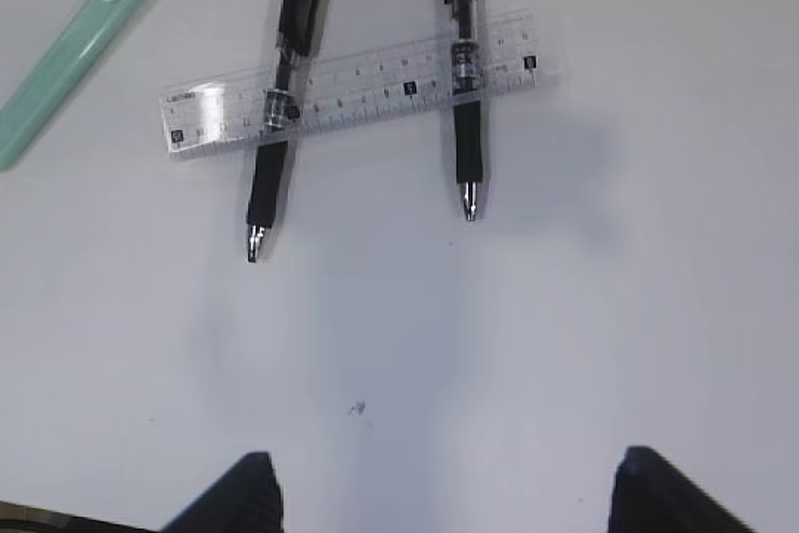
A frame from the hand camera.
The vertical component of the ruler at (356, 80)'s offset from the gripper axis, in the wrist image, is 1.5 inches up.
Counting only the direction the gripper points, the ruler at (356, 80) is ahead of the jaw tips by 8.6 inches.
The side of the gripper that the ruler at (356, 80) is on is the left.
